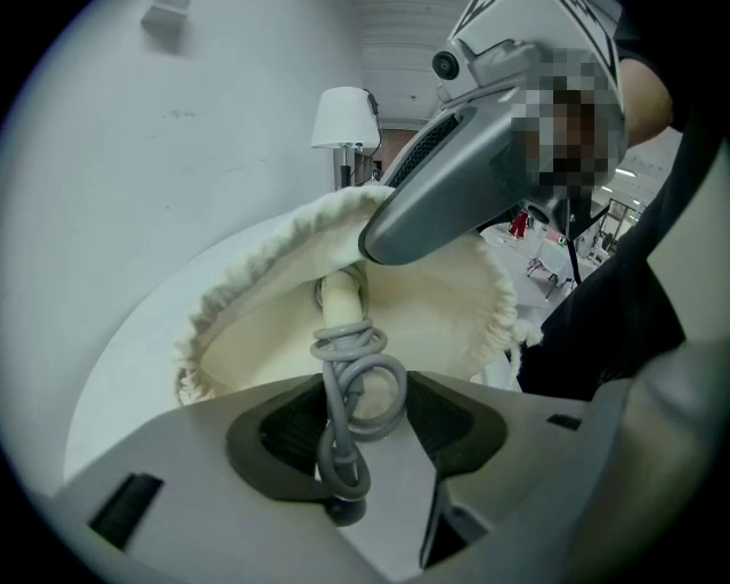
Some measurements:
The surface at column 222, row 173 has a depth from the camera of 30.0 cm.
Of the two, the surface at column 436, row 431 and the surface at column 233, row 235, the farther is the surface at column 233, row 235.
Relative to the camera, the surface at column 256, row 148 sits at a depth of 37.0 cm.
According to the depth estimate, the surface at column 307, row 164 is 65.0 cm from the camera.
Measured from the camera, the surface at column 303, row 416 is 6.3 cm away.
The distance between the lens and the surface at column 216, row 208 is 31.3 cm.
